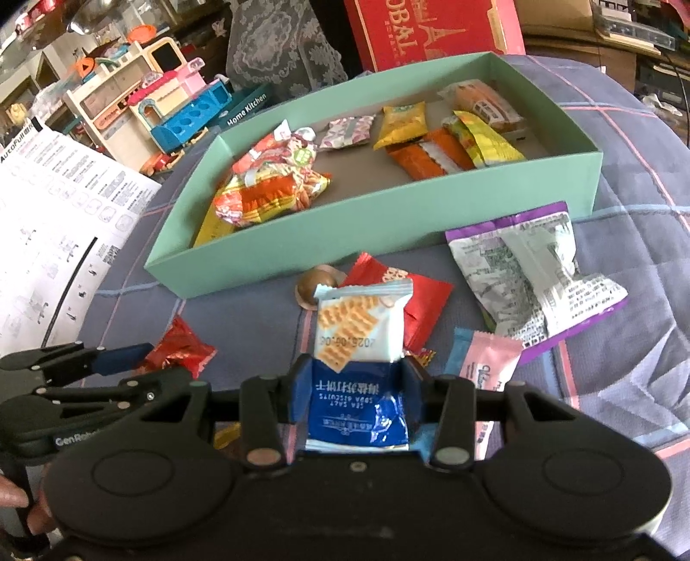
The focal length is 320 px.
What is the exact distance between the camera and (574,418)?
6.0 cm

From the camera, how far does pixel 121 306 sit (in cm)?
34.3

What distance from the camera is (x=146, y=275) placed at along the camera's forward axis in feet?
1.167

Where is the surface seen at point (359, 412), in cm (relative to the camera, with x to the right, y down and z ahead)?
(0.1, 5.3, 12.6)

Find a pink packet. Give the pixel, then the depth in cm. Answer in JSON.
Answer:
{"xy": [482, 367], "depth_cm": 14.6}

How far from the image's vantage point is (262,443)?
0.191ft

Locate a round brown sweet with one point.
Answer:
(314,284)

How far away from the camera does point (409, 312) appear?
0.189m

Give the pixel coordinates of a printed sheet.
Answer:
(51,241)

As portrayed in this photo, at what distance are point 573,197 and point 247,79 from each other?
120.1 cm

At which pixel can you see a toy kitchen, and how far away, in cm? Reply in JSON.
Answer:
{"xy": [164, 108], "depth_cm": 74.1}

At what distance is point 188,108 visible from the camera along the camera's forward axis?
771 millimetres

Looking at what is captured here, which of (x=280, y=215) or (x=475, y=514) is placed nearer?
(x=475, y=514)

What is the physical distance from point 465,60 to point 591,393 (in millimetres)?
366

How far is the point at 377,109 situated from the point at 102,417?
0.412 metres

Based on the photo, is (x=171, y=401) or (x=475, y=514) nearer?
(x=475, y=514)

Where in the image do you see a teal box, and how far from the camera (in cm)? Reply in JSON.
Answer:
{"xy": [345, 233], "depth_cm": 21.9}

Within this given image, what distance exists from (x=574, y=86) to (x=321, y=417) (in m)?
0.472

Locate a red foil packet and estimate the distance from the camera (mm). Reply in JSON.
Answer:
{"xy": [181, 350], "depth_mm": 201}

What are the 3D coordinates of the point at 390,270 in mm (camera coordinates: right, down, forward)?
(21, -9, 204)

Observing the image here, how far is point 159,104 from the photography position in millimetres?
725

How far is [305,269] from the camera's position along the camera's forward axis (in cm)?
25.2

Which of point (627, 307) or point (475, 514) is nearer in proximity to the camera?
point (475, 514)
